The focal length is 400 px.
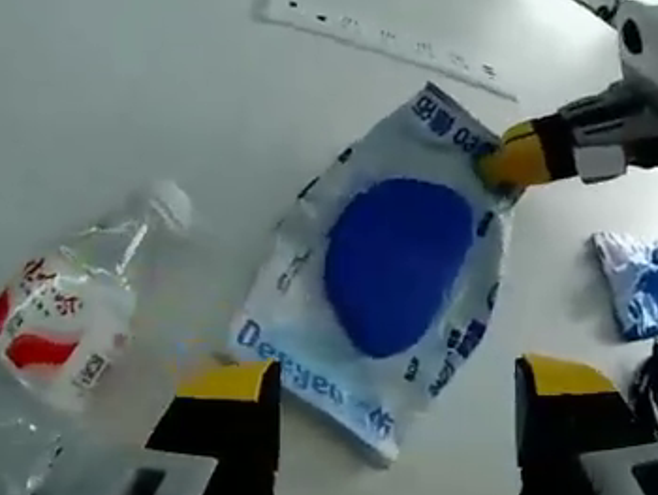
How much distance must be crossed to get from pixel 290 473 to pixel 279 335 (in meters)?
0.071

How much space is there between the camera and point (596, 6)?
2022 mm

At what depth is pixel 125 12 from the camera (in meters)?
0.271

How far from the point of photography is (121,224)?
162mm

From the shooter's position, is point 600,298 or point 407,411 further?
point 600,298

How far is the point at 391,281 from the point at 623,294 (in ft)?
0.726

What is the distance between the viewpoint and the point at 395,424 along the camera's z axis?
195 mm

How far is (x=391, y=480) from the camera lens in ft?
0.604

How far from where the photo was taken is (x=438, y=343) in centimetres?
21.7

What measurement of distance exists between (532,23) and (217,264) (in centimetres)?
63.8

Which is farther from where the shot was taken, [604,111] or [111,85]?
[111,85]

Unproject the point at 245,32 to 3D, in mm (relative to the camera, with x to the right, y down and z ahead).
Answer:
(-78, -178, 299)

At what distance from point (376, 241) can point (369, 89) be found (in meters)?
0.158

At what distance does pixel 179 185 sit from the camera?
225 mm

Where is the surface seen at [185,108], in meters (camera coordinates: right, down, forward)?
(-0.102, -0.091, 0.249)

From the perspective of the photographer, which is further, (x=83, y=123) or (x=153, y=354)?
(x=83, y=123)

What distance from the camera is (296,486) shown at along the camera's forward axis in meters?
0.172

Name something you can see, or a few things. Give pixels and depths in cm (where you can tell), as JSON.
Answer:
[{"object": "blue-printed packet", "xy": [391, 268], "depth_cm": 21.6}, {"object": "small blue wrapper", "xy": [647, 283], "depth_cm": 28.8}, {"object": "plastic water bottle", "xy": [68, 324]}]
